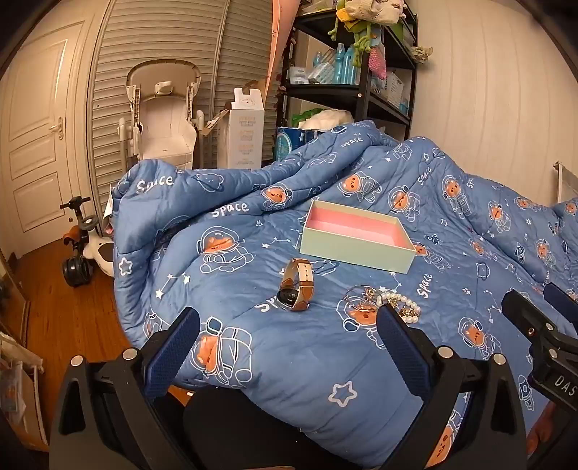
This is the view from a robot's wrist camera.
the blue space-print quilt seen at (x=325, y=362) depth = 7.5 inches
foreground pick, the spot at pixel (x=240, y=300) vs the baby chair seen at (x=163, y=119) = the spot at pixel (x=240, y=300)
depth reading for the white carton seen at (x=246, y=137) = 25.6 inches
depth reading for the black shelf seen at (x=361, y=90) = 27.4 inches
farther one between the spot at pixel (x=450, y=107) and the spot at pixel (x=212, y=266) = the spot at pixel (x=450, y=107)
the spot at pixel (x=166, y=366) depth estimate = 2.7 inches
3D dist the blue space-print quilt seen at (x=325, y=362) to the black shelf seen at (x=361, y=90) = 36.3 inches
